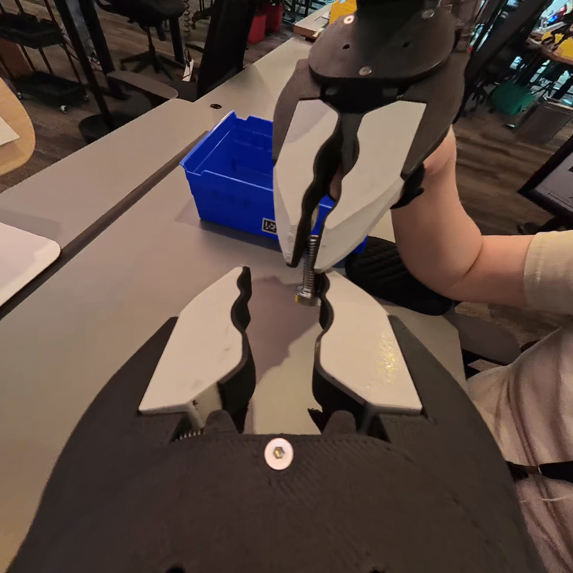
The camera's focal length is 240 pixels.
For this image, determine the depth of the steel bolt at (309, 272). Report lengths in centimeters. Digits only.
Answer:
12.7
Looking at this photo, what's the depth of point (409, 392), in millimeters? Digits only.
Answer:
66
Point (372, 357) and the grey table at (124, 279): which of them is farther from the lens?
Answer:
grey table at (124, 279)
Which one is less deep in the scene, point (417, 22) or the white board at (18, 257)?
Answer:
point (417, 22)
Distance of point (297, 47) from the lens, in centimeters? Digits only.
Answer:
129.1
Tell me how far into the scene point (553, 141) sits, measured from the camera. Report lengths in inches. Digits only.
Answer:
126.1
